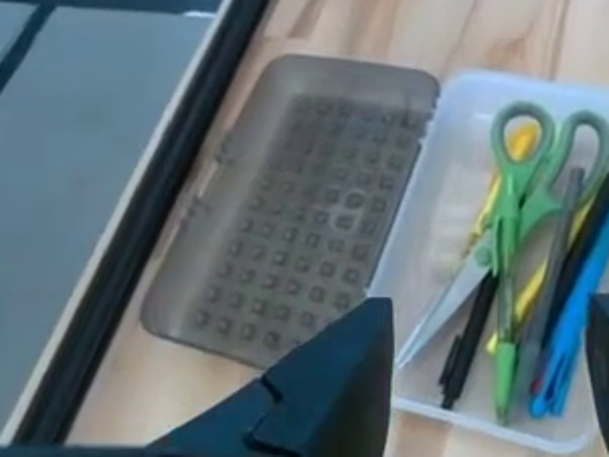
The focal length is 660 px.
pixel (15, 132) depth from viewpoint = 1.90 m.
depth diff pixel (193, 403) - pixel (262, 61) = -0.12 m.
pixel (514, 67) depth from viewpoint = 0.45 m.
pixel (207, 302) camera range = 0.44 m.
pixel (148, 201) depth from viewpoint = 0.48 m.
